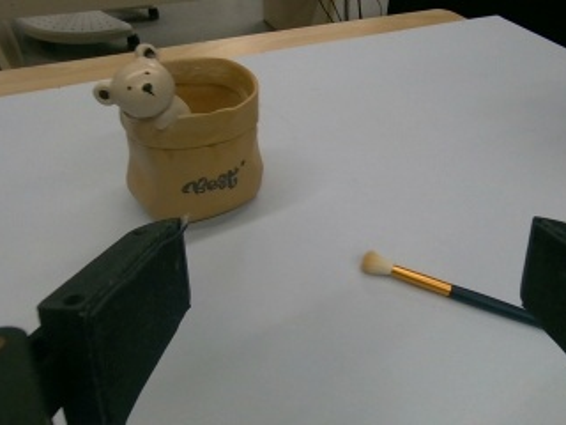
**For the surface at (x=147, y=50) and the surface at (x=122, y=16), whose distance to the camera is larger?
Options: the surface at (x=122, y=16) | the surface at (x=147, y=50)**
the surface at (x=122, y=16)

**For the surface at (x=172, y=273) and the surface at (x=239, y=100), whose distance to the camera is larger?
Options: the surface at (x=172, y=273) | the surface at (x=239, y=100)**
the surface at (x=239, y=100)

**For the surface at (x=372, y=147) and the surface at (x=414, y=218), whose distance to the camera is larger?
Options: the surface at (x=414, y=218) | the surface at (x=372, y=147)**
the surface at (x=372, y=147)

